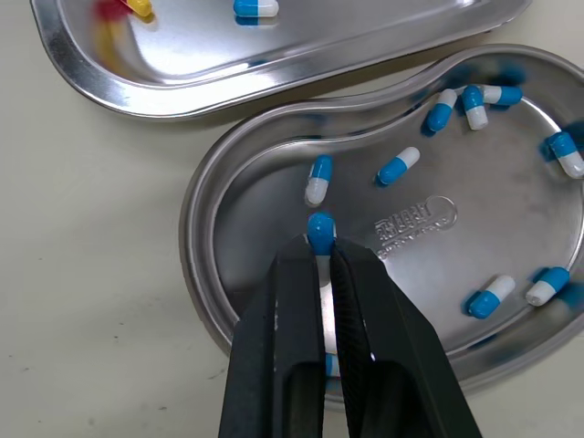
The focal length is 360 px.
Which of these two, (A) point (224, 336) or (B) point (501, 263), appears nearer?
(A) point (224, 336)

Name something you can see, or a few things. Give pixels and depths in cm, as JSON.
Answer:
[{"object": "blue-white capsule", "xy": [319, 230], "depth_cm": 10.0}]

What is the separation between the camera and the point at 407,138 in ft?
0.504

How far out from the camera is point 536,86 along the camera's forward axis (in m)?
0.154

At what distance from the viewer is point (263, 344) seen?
63 mm

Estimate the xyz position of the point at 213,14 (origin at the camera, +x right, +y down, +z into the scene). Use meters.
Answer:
(-0.036, -0.093, 0.158)

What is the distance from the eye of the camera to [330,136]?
0.483 ft

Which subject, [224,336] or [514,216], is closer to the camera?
[224,336]

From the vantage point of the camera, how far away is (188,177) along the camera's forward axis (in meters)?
0.144

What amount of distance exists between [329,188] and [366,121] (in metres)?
0.031

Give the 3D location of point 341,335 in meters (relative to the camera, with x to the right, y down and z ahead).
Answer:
(0.011, 0.026, 0.082)

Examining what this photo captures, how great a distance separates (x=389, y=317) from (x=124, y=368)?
10.8cm

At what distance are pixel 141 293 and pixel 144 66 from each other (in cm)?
9.5

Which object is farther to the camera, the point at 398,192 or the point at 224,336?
the point at 398,192

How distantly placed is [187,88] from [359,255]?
0.088 meters

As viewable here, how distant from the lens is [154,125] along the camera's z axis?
14.9 centimetres

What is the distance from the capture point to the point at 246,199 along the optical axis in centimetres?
14.2

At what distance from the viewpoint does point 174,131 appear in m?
0.148
